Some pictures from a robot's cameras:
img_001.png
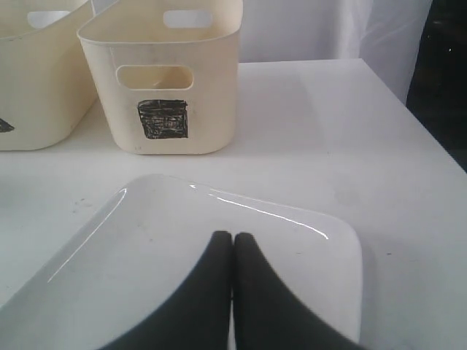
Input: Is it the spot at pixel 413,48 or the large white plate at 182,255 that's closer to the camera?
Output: the large white plate at 182,255
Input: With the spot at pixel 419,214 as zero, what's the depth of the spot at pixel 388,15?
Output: 33.5 centimeters
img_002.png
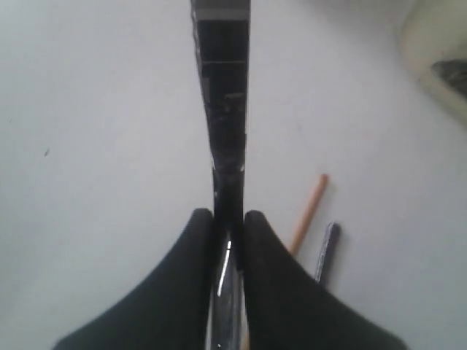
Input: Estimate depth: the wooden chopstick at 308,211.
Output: 28.6 centimeters
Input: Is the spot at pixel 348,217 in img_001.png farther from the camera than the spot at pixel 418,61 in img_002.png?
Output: yes
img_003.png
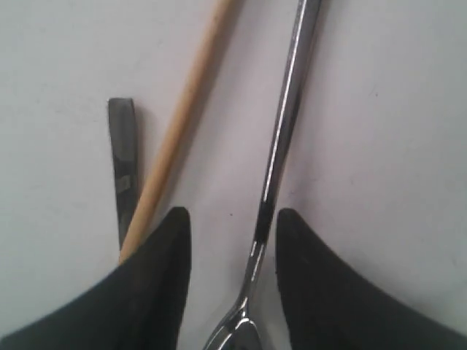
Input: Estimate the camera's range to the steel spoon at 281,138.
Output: 13.8 centimeters
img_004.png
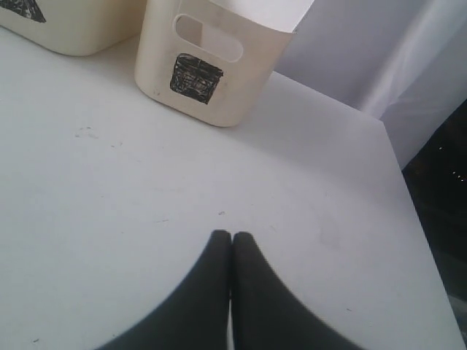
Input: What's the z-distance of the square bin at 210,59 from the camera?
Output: 39.8 centimeters
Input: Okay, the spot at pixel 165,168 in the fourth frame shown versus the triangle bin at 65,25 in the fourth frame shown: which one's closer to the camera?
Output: the spot at pixel 165,168 in the fourth frame shown
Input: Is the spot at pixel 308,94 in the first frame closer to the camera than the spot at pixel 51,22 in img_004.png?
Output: no
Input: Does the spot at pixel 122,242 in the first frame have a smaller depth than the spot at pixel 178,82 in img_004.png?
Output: yes
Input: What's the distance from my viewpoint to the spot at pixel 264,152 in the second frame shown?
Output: 30.3 centimeters
